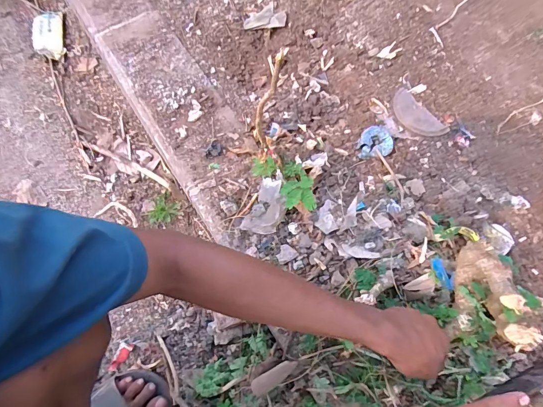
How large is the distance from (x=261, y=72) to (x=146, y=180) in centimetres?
32.6

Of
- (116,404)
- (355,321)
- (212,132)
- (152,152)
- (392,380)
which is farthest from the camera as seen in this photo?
(152,152)

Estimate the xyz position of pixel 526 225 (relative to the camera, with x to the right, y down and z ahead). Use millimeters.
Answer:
(424, 37, 590)

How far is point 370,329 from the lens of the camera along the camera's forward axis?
0.363 metres

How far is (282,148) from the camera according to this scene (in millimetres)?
634

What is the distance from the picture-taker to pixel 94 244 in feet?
0.854

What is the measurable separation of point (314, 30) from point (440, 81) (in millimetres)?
284

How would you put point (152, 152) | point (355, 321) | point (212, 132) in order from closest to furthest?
point (355, 321)
point (212, 132)
point (152, 152)

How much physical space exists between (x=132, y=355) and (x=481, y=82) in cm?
82.0

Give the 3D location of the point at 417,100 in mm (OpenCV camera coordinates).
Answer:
(275, -194, 668)

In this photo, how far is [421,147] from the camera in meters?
0.640

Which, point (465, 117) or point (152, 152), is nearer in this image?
point (465, 117)

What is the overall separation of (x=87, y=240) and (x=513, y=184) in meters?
0.668

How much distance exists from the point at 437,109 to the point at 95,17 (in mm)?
749

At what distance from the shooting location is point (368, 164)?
0.620 m

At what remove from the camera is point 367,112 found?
0.666m

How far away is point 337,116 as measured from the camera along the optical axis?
671 millimetres

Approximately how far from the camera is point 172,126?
2.146 ft

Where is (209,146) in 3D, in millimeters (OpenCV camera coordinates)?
(-110, -102, 631)

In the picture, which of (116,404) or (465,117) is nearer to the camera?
(116,404)

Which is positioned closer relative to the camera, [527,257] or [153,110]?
[527,257]

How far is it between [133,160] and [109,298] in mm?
555

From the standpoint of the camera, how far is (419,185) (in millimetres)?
599
